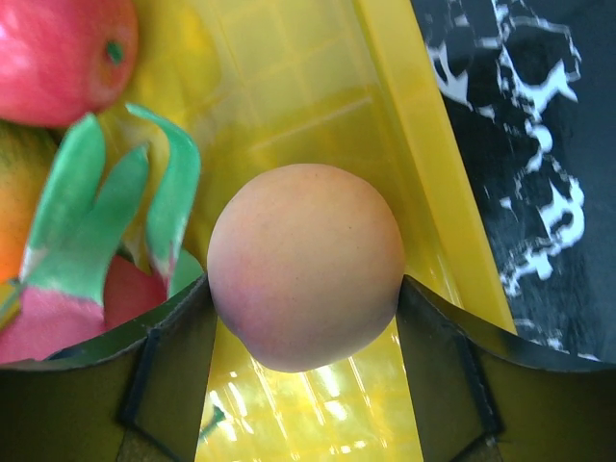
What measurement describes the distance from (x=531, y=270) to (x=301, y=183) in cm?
11.1

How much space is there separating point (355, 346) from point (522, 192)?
9.6cm

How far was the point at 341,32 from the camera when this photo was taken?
15.5 cm

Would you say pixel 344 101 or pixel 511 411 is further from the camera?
pixel 344 101

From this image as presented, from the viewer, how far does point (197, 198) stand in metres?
0.189

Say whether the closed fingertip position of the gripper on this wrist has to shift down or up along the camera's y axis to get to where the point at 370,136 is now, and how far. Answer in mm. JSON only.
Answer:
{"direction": "up", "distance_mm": 62}

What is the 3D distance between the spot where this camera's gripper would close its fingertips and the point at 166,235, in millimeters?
66

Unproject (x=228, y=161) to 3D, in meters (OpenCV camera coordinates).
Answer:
(-0.040, -0.035, 0.180)

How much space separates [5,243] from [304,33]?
0.517 ft

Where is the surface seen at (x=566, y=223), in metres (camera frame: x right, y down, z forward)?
(0.105, -0.005, 0.154)

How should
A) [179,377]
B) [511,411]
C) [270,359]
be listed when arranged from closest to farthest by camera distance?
1. [511,411]
2. [179,377]
3. [270,359]

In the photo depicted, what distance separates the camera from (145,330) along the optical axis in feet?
0.295

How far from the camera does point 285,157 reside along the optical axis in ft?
0.569

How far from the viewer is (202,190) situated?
187 mm

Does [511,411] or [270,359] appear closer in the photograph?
[511,411]

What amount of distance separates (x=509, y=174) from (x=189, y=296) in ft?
0.440

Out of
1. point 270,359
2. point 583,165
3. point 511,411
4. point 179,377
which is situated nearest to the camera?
point 511,411

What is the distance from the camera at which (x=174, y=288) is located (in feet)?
0.532

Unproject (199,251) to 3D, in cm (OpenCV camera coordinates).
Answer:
(-5.8, 0.9, 19.5)

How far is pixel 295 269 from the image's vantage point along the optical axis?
0.379ft

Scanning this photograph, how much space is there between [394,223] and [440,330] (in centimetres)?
4.5

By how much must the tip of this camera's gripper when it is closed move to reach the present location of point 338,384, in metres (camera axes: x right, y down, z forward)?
(0.015, 0.058, 0.045)

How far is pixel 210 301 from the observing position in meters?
0.130

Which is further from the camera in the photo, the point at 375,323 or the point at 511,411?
the point at 375,323

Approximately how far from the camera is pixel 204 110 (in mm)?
177

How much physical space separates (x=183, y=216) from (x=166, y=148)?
46mm

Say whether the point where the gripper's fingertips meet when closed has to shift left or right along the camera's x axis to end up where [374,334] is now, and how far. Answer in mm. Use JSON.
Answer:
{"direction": "right", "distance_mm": 24}
